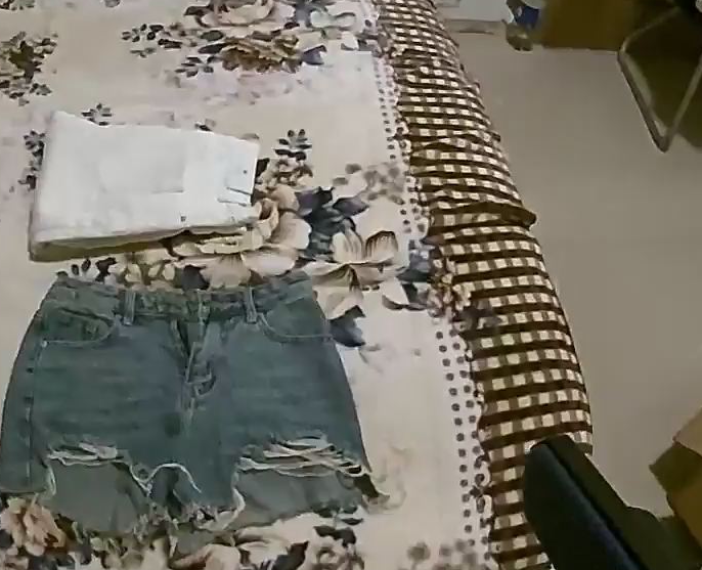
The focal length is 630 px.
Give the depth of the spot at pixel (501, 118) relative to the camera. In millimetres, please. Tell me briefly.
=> 1872 millimetres, roughly.
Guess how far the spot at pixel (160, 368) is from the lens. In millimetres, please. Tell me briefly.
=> 744 millimetres from the camera.
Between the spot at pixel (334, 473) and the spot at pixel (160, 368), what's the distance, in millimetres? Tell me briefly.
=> It's about 248 millimetres.
